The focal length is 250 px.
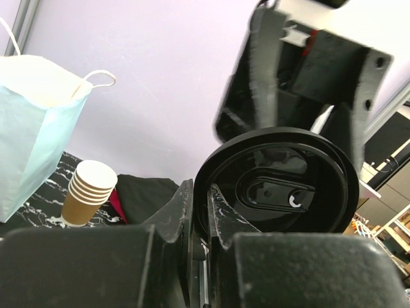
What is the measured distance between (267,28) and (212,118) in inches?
25.15

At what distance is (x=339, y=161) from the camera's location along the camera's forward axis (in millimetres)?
120

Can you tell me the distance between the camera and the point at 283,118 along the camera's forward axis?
21.3cm

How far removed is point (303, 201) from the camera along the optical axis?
0.139m

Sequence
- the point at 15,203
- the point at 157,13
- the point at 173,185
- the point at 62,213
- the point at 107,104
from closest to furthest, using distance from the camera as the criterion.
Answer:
the point at 15,203 → the point at 62,213 → the point at 157,13 → the point at 107,104 → the point at 173,185

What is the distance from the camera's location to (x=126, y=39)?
0.696m

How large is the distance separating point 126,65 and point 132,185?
1.148ft

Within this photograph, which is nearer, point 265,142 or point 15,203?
point 265,142

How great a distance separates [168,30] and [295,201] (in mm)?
686

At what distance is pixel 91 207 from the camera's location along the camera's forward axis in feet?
1.777

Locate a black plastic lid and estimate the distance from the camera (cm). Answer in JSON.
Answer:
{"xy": [275, 183], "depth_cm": 13.5}

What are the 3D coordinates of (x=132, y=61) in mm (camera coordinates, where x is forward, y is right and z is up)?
(720, -211, 275)

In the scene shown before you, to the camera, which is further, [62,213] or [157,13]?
[157,13]

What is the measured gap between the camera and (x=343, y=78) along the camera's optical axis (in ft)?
0.654

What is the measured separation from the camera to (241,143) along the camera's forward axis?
117mm

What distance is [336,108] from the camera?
0.651 ft

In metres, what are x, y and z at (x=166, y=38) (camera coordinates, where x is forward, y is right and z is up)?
(0.700, -0.112, 0.333)

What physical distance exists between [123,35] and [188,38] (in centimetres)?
18.0
